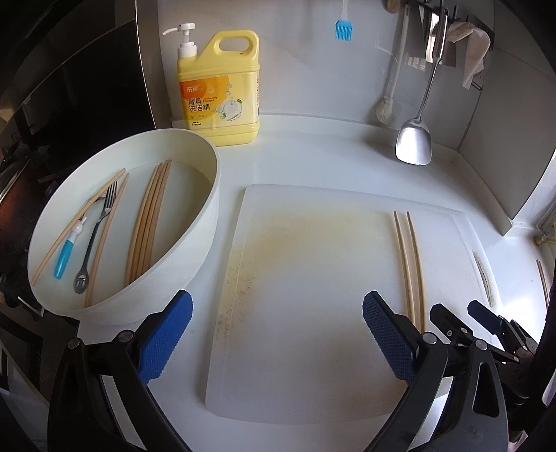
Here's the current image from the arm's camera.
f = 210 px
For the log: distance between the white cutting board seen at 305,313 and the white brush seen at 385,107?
Looks like 421 millimetres.
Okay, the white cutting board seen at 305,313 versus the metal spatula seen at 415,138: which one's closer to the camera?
Closer: the white cutting board
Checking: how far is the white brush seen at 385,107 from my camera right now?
Depth: 347 millimetres.
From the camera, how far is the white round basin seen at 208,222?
Looks like 177 millimetres.
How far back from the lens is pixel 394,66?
Looks like 280 millimetres.
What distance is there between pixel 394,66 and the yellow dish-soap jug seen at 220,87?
337 millimetres
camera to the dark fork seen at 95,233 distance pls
Depth: 203 millimetres.
